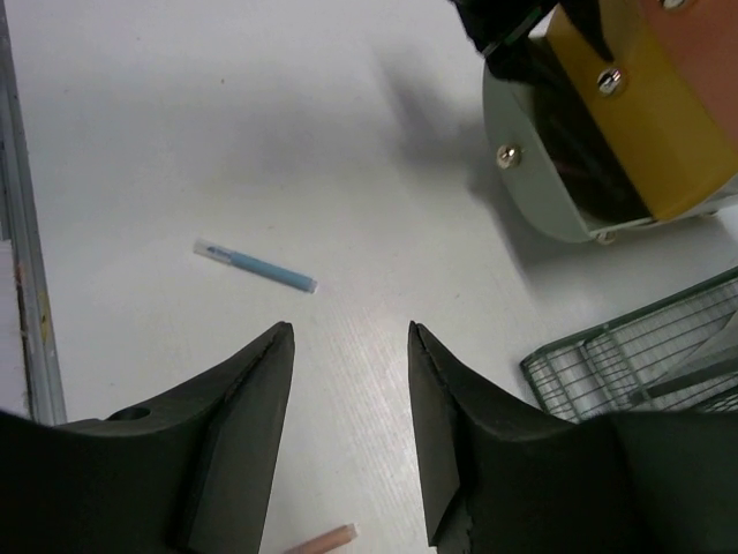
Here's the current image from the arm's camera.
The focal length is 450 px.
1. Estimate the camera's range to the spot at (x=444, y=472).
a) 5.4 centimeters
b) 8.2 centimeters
b) 8.2 centimeters
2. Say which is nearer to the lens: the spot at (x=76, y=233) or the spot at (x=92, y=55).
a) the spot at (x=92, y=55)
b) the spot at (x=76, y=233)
b) the spot at (x=76, y=233)
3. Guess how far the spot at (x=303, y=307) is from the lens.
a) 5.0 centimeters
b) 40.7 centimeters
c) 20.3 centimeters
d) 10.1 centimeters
b) 40.7 centimeters
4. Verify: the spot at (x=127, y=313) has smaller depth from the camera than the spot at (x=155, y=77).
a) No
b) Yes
b) Yes
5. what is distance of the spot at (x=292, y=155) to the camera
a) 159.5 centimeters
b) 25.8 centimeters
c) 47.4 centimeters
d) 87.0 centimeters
c) 47.4 centimeters
